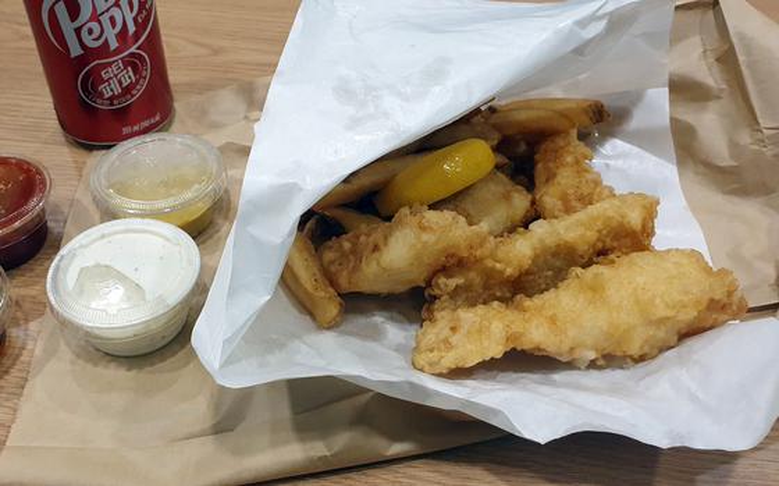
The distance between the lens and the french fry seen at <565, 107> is 0.544 meters.
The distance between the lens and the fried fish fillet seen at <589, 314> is 0.463 meters.
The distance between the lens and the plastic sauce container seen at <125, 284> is 0.519 meters.
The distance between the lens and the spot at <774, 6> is 0.698 meters.
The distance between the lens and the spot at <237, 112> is 0.635 meters.
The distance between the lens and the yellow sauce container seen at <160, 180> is 0.587 meters.
